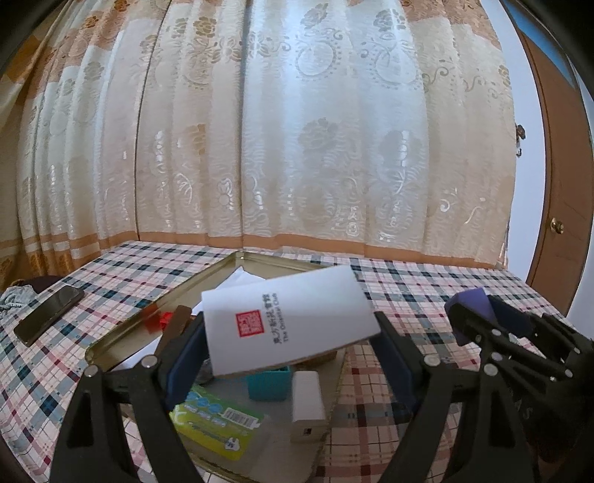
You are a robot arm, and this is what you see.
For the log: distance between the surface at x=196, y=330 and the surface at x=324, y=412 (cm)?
9.8

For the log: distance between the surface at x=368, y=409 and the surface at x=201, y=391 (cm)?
14.2

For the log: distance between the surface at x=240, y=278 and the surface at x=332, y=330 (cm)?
28.2

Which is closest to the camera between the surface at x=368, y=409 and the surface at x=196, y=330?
surface at x=196, y=330

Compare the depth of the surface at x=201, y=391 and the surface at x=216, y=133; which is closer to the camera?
surface at x=201, y=391

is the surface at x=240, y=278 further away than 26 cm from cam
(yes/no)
yes

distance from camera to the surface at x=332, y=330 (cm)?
9.4

